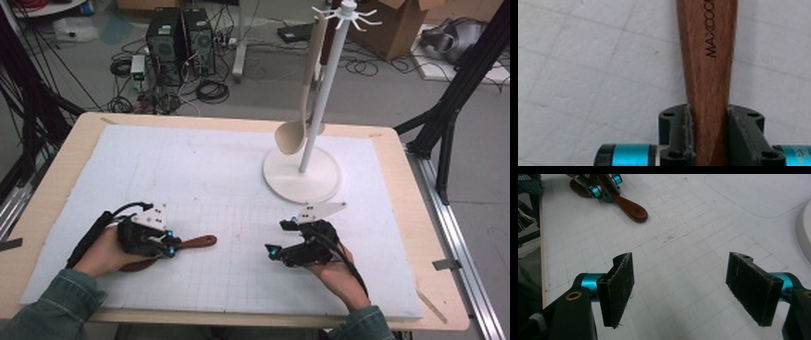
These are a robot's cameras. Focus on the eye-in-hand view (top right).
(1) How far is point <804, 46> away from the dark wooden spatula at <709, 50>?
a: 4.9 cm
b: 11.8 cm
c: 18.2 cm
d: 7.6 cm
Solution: a
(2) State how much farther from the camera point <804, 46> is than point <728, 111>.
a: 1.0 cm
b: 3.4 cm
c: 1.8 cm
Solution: b
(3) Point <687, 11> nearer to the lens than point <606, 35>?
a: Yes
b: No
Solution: a
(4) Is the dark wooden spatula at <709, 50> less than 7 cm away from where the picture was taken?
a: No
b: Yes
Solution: a
